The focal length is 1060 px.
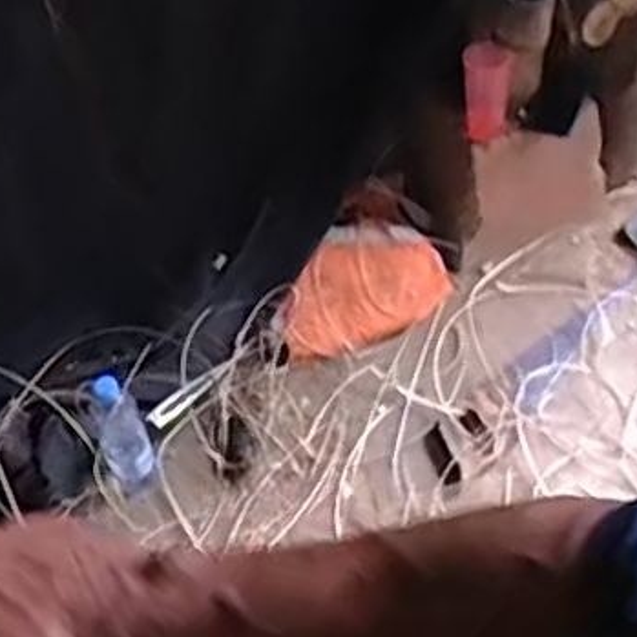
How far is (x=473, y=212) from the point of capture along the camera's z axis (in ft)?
5.67

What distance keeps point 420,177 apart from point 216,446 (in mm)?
560

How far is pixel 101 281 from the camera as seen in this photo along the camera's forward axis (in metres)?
1.63

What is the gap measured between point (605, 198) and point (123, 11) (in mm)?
867

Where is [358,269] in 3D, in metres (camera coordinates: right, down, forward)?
(0.067, -0.082, 1.744)

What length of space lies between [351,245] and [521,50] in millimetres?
427

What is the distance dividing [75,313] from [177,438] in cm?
25.5

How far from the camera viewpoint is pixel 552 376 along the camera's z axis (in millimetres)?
1627

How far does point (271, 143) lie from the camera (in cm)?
175.6

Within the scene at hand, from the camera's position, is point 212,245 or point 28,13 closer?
point 28,13

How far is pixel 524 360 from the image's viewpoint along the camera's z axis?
5.444 feet

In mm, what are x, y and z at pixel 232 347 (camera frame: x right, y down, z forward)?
(-135, 46, 1674)

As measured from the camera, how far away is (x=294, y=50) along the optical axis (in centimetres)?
170.9

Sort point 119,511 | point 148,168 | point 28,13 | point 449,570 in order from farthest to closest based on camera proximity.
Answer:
point 148,168 → point 119,511 → point 28,13 → point 449,570

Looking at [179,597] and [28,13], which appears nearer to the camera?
[179,597]

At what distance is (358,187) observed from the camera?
1778mm

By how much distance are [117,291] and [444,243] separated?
21.49 inches

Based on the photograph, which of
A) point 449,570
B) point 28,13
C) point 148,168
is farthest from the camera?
point 148,168

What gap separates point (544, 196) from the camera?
1762mm

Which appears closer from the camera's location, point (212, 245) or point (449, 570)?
point (449, 570)

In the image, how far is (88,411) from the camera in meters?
1.59

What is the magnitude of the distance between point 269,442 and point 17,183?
53.3cm

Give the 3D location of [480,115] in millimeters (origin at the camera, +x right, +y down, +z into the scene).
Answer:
(254, -316, 1636)
